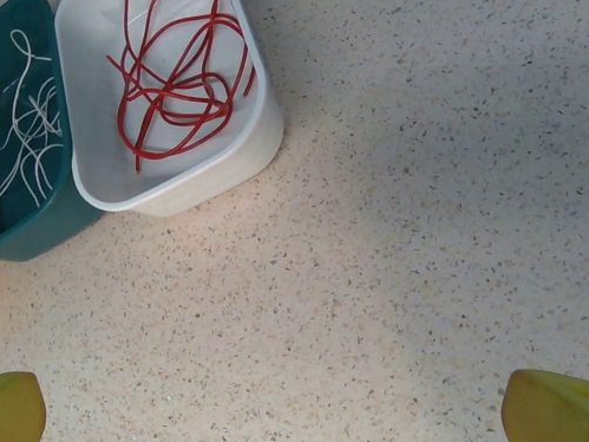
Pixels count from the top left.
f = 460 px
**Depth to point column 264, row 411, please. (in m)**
0.303 m.

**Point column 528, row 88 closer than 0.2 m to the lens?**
Nope.

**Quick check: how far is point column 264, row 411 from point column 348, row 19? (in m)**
0.295 m.

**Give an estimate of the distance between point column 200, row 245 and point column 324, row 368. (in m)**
0.133 m.

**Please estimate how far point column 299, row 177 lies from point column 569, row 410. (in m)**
0.275 m.

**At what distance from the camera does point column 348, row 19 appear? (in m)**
0.363 m.

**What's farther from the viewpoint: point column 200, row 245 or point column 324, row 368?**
Point column 200, row 245.

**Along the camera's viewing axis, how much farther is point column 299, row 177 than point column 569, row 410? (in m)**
0.264 m.

